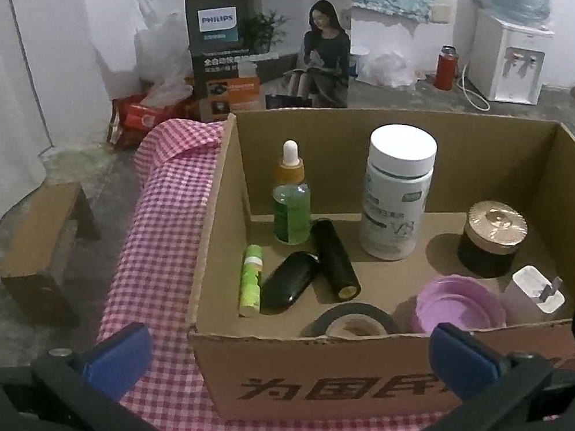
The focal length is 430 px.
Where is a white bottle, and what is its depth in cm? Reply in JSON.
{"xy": [400, 162], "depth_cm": 30.8}
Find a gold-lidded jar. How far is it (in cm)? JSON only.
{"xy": [496, 229], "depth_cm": 34.3}
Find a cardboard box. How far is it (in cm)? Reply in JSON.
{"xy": [262, 372], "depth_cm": 21.7}
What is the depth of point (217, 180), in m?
0.28
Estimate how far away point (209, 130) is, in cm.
50.3
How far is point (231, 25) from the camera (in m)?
1.05
